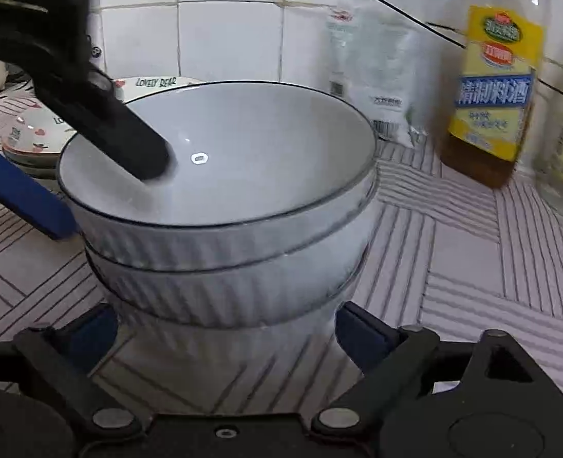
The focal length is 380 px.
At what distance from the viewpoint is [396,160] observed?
345mm

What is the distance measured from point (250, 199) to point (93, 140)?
0.065 m

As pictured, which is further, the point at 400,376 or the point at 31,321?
the point at 31,321

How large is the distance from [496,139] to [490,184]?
0.044 m

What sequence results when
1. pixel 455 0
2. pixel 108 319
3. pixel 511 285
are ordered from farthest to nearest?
pixel 455 0
pixel 511 285
pixel 108 319

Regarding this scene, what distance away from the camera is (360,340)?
111mm

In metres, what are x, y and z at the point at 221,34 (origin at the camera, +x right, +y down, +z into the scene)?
(-0.069, -0.244, 0.433)

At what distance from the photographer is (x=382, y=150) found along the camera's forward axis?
0.357 meters

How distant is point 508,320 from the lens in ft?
0.634

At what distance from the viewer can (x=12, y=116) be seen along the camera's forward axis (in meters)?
0.416

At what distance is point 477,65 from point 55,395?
1.177ft

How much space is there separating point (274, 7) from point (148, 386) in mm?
407

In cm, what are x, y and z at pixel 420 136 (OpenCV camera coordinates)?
(15.7, -10.0, 39.8)

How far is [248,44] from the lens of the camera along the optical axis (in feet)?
1.409

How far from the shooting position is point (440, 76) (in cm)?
36.4

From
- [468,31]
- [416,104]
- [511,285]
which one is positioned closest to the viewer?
[511,285]

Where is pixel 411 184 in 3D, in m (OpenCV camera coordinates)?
(0.110, -0.036, 0.309)

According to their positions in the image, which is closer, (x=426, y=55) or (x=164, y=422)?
(x=164, y=422)

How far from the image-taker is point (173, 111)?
15.8cm

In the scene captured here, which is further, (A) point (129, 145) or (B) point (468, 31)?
(B) point (468, 31)

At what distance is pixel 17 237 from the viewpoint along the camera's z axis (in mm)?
218

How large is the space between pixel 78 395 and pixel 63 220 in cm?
11.5

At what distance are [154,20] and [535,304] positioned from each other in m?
0.534
